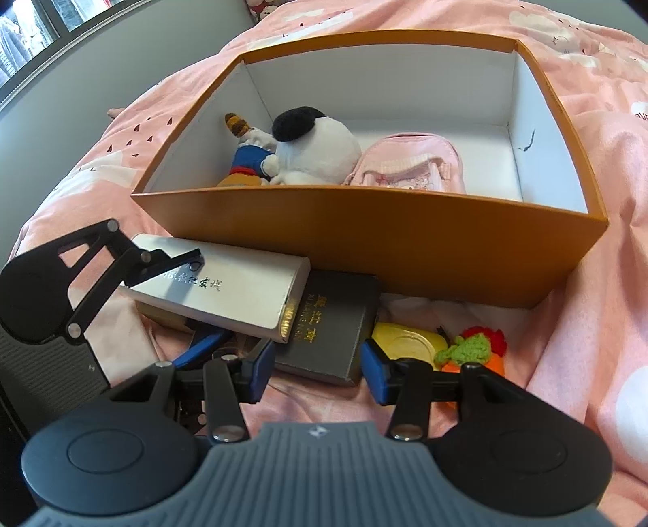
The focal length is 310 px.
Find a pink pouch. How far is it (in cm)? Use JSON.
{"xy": [412, 159], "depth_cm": 19.4}
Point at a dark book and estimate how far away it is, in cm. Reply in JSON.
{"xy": [338, 306], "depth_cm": 19.1}
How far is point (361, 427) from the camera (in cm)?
5.5
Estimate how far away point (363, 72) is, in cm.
26.0
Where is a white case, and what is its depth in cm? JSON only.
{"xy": [248, 291], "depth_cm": 18.4}
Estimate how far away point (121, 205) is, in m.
0.282
